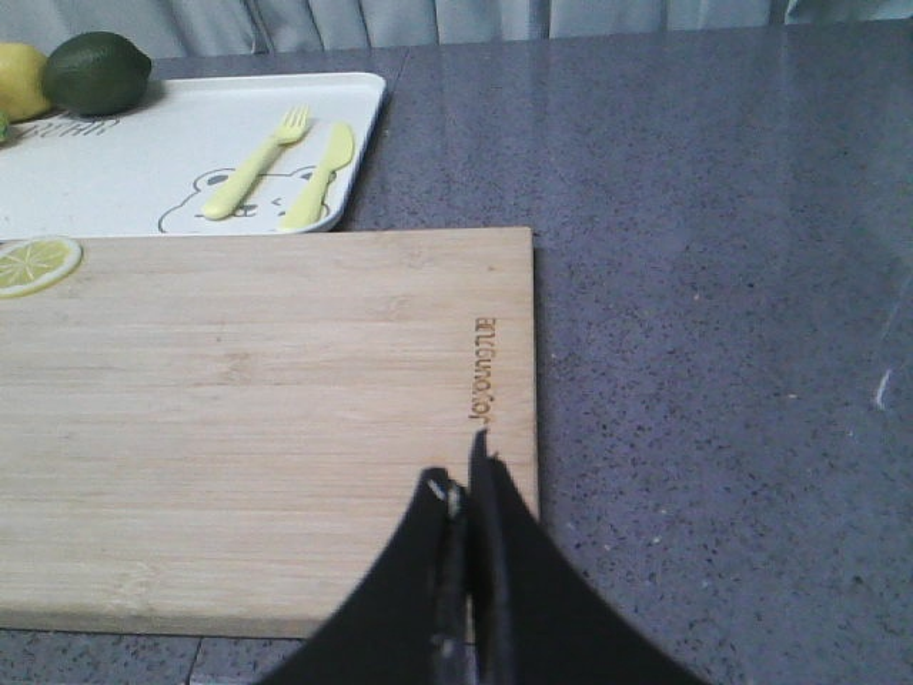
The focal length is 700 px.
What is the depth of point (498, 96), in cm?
61.2
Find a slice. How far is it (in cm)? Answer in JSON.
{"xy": [33, 264], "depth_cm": 41.2}
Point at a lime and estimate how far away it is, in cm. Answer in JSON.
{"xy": [96, 72], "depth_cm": 58.8}
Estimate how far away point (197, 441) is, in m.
0.303
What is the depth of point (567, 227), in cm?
44.3
